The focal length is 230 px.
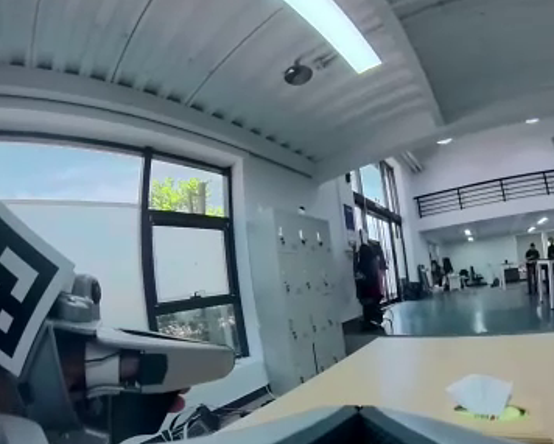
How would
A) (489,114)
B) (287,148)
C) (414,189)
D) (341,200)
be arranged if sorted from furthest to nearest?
(414,189)
(341,200)
(287,148)
(489,114)

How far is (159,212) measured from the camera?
229.6 centimetres

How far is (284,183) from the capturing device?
3.14 metres

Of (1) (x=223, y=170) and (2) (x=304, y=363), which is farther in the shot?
(1) (x=223, y=170)

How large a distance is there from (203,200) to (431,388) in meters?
2.66

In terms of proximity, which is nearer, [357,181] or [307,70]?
[307,70]

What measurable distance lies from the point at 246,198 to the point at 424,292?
151.51 inches

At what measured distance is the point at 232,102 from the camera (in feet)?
7.73

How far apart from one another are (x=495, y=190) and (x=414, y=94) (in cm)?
312.2

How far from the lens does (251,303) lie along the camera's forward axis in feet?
7.88

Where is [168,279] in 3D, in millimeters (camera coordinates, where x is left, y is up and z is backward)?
(1013, -478, -2199)

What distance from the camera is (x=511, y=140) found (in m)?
3.24

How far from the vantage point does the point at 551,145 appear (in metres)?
2.62

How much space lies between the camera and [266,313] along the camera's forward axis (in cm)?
220.0

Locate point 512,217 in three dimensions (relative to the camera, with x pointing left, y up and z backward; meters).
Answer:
(-4.414, 0.417, -3.158)

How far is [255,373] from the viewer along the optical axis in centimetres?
214.6

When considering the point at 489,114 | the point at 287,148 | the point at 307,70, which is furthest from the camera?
the point at 287,148

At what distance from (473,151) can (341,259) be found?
3605 mm

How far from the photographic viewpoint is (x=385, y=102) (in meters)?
2.27

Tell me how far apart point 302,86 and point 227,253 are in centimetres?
178.1

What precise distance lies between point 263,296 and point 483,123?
116.28 inches

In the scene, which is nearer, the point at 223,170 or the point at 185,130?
the point at 185,130

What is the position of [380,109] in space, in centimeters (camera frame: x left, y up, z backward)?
(-101.8, 127.1, -239.9)
